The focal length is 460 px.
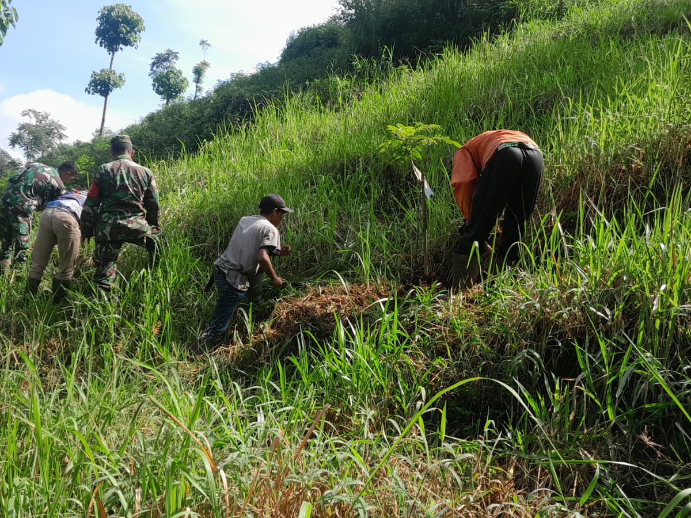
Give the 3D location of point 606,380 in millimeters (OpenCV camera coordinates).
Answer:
(1197, 563, 2232)

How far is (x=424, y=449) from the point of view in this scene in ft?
7.47

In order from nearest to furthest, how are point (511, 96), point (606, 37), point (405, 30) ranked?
point (511, 96), point (606, 37), point (405, 30)

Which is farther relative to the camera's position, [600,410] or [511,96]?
[511,96]

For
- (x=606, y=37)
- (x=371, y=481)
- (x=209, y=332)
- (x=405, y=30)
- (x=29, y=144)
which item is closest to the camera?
(x=371, y=481)

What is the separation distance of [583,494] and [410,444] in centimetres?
71

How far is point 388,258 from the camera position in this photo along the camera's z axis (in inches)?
151

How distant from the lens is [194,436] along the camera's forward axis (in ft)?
5.26

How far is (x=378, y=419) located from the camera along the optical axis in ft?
8.02

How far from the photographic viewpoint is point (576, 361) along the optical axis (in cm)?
252

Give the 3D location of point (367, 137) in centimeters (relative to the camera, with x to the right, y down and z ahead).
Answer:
(23, -139, 527)

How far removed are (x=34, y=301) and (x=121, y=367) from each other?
1697 millimetres

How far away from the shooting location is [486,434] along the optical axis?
7.91 feet

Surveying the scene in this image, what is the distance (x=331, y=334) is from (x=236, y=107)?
28.6 ft

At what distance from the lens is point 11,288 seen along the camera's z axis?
4.44 meters

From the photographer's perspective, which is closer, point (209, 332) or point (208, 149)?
point (209, 332)

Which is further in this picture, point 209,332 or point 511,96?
point 511,96

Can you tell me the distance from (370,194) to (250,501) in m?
3.49

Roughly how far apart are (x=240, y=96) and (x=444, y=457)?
33.6 feet

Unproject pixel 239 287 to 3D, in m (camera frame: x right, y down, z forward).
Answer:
(-0.86, 0.23, 3.60)

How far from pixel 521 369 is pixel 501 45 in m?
5.47

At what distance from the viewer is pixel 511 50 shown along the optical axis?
6358 millimetres

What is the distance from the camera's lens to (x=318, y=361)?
287 cm
